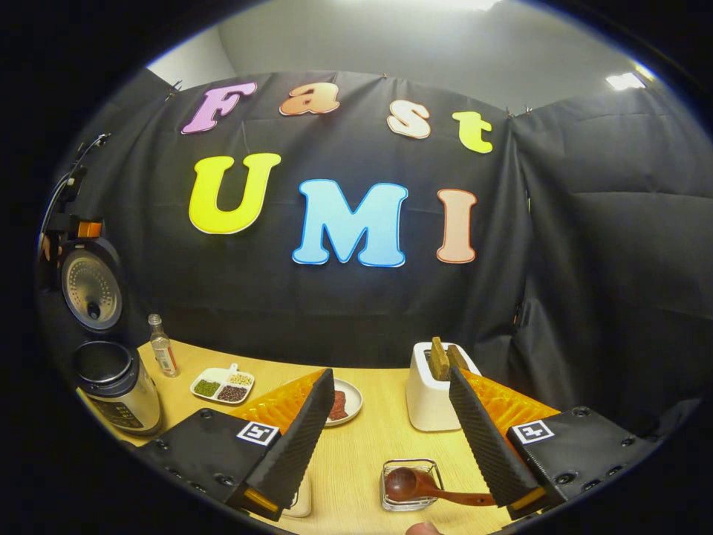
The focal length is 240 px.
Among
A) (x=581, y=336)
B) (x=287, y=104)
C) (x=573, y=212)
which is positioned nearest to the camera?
(x=581, y=336)

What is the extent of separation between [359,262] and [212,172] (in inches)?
26.37

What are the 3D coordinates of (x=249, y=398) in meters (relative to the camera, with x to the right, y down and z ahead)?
(-0.279, 0.356, 0.462)

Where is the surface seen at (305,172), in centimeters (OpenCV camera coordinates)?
(-18.7, -37.2, 76.8)

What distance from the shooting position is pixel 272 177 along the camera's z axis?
0.749 m

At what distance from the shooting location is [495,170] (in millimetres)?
877

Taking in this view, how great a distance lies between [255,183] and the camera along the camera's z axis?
2.361ft

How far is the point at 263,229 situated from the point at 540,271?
105.8 centimetres

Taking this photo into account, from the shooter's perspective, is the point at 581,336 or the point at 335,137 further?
the point at 335,137

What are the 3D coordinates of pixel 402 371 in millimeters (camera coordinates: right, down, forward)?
(134, 365, 664)

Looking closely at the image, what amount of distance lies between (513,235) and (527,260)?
136 millimetres

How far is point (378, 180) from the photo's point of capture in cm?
80.7

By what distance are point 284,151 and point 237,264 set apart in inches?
18.70

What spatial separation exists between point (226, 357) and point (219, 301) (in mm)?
216

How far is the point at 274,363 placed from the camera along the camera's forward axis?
2.210ft

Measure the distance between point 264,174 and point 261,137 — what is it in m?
0.212

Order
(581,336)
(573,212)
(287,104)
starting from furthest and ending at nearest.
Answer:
1. (287,104)
2. (573,212)
3. (581,336)

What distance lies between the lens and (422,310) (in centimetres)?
82.8

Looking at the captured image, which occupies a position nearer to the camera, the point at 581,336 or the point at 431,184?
the point at 581,336

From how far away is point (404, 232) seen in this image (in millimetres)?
820

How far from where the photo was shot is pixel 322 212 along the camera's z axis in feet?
2.542

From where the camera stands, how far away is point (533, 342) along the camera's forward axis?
0.665 meters

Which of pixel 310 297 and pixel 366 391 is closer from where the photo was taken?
pixel 366 391
